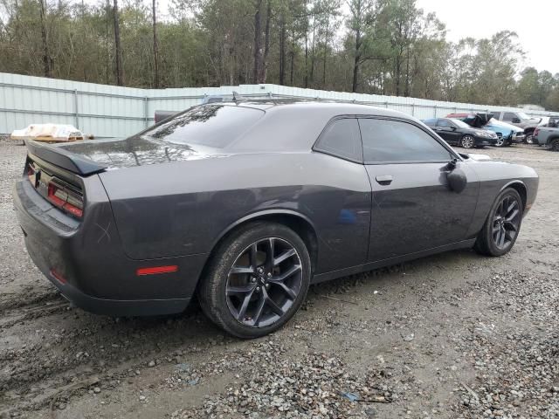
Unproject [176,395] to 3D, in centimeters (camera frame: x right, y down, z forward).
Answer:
(-52, 95, 223)

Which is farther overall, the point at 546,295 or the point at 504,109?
the point at 504,109

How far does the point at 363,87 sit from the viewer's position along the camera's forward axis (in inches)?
1933

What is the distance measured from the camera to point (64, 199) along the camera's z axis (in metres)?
2.42

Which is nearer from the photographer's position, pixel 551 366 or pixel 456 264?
pixel 551 366

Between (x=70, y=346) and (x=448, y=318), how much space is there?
8.41 ft

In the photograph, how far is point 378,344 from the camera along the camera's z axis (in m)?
2.81

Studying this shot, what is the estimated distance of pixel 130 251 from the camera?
2227 millimetres

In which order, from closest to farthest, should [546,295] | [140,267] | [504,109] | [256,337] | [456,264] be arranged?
[140,267] < [256,337] < [546,295] < [456,264] < [504,109]

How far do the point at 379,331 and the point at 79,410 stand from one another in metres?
1.87

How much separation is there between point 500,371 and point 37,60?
28.5 meters

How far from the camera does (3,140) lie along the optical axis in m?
15.9

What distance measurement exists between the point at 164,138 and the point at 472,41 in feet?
177

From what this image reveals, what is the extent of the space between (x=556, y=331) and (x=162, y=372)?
2.68 metres

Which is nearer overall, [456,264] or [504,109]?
[456,264]

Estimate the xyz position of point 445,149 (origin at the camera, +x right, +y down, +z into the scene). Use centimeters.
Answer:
(150, -54, 396)

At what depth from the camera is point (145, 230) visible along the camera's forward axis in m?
2.24

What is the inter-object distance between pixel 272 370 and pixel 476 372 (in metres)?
1.19

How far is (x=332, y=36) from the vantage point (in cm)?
4794

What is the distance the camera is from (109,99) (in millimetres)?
18828

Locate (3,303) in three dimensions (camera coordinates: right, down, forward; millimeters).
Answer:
(-1953, 666, 3102)

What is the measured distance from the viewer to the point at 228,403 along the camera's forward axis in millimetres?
2186

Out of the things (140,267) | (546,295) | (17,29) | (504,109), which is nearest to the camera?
(140,267)
